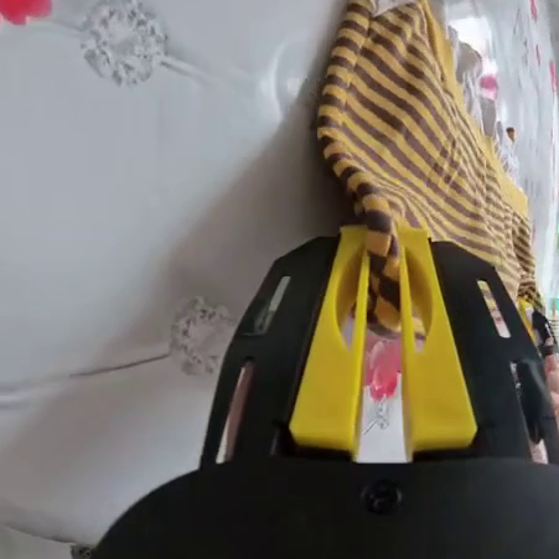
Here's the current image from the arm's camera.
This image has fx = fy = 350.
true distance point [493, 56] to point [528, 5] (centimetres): 74.7
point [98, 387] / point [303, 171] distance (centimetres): 17.4
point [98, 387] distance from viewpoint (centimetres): 15.5
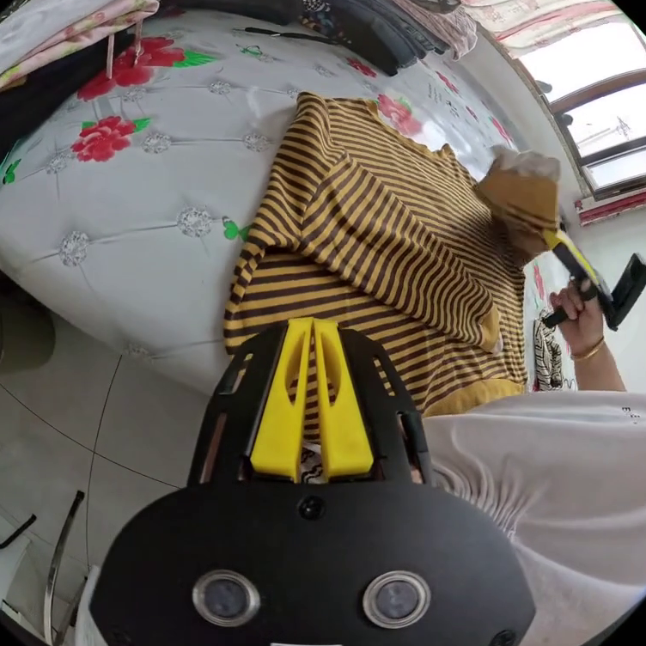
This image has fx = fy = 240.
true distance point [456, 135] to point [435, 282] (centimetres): 76.0
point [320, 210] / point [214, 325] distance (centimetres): 20.5
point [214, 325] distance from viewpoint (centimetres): 24.9
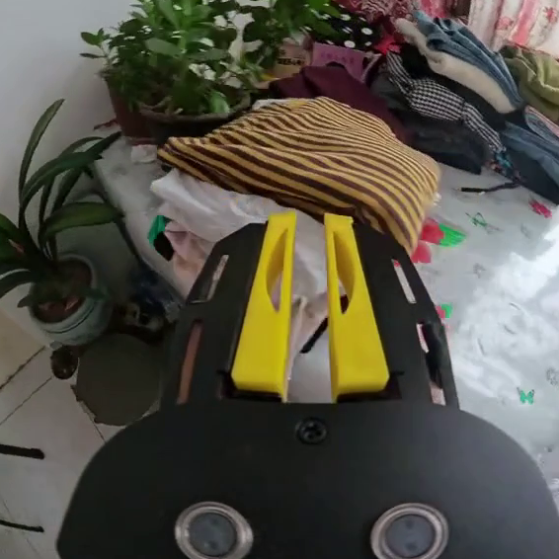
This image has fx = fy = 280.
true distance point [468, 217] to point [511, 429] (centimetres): 55.6
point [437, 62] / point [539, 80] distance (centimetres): 37.7
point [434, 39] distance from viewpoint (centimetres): 52.7
